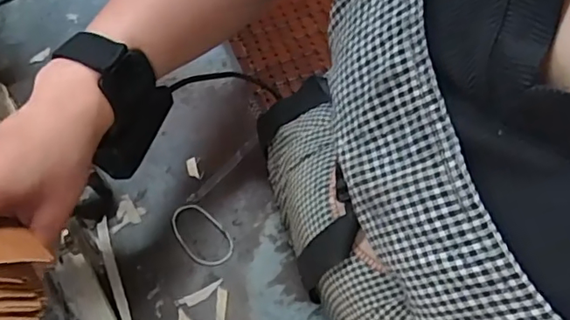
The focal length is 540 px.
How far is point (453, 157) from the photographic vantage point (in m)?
0.218

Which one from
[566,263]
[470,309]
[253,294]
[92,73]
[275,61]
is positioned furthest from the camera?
[275,61]

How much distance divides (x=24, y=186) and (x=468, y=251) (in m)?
0.221

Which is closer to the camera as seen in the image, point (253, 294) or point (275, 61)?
point (253, 294)

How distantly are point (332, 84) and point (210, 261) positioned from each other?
0.232 metres

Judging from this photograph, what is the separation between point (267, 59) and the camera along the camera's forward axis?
735mm

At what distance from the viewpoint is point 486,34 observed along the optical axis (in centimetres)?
21.8

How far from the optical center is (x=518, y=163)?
0.206m

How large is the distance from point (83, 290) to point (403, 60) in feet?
1.001

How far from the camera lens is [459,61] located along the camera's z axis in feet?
0.729

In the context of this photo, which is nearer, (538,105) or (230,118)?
(538,105)

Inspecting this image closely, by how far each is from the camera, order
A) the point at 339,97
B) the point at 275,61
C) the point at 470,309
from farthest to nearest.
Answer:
the point at 275,61 → the point at 339,97 → the point at 470,309

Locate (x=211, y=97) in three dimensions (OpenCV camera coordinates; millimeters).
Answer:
(-69, -59, 508)

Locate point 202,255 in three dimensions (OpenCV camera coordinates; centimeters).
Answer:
(-6.9, 8.0, 45.4)

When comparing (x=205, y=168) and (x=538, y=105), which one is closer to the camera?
(x=538, y=105)

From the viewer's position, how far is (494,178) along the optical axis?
20.9 cm

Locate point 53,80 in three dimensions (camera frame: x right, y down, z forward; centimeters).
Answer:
(-13.5, -4.6, 31.6)

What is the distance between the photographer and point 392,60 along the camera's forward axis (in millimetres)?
235

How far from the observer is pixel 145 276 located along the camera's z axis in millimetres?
447

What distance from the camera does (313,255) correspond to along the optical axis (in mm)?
349

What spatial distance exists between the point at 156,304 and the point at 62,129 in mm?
191

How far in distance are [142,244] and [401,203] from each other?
0.942ft

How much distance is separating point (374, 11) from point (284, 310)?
271 millimetres
